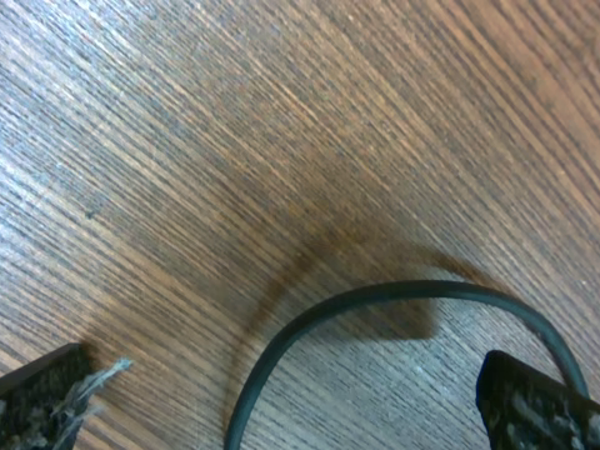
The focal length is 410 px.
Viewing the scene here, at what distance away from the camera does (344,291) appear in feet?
0.340

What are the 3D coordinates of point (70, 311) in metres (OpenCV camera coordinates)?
(-0.054, 0.021, 0.094)

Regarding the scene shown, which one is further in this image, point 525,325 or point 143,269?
point 525,325

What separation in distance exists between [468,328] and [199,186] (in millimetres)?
81

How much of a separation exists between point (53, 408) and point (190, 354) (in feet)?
0.102

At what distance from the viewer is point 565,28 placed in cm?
9.7

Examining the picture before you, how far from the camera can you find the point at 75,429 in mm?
89

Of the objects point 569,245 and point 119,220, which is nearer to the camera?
point 119,220

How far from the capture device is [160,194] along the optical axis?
0.091 m

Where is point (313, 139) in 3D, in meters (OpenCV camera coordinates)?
(0.003, -0.020, 0.094)

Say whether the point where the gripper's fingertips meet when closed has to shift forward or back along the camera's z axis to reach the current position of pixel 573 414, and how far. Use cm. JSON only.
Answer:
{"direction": "back", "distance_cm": 2.8}

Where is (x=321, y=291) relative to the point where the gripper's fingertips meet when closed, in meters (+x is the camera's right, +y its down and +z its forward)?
(0.009, -0.017, 0.008)

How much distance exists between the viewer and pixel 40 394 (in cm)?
7.5

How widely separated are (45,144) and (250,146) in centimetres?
4.4

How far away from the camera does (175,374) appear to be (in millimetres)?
102

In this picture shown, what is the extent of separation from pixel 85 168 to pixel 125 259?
22 millimetres

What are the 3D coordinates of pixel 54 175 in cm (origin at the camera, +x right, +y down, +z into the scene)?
(-5.4, -1.1, 8.6)

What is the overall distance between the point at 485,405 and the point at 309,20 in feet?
0.315

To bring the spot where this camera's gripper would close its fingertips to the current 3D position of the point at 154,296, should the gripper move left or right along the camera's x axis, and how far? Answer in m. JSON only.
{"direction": "left", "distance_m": 0.031}

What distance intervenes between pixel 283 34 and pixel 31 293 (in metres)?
0.082

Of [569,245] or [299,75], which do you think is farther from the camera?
[569,245]

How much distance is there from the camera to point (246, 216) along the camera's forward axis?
95mm

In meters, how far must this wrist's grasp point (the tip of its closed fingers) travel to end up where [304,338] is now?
0.012

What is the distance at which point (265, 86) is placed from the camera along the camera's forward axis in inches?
3.51

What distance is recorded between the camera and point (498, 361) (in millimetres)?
90
